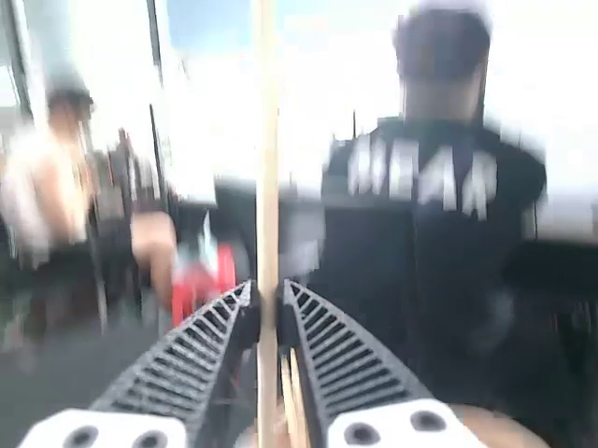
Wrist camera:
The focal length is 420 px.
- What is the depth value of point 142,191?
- About 210.3 cm from the camera.
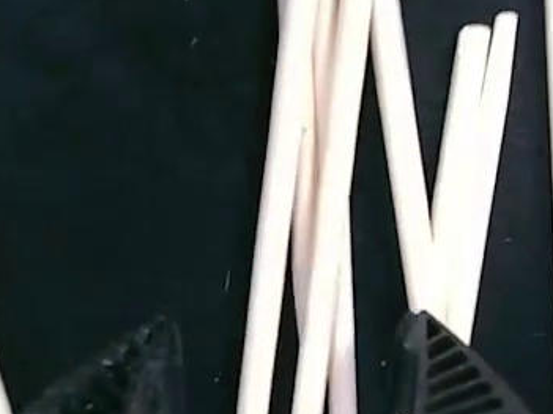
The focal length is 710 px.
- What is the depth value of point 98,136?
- About 12.7 cm from the camera.
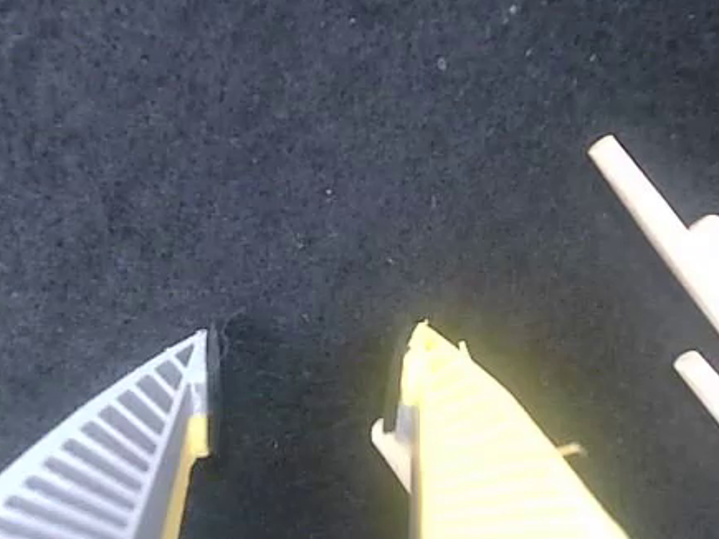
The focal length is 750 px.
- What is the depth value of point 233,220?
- About 12.0 cm from the camera.
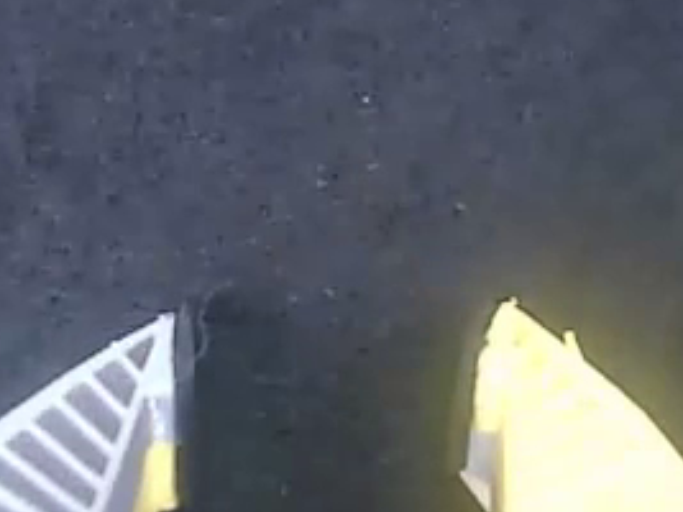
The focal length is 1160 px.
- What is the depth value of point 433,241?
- About 12.5 cm from the camera.
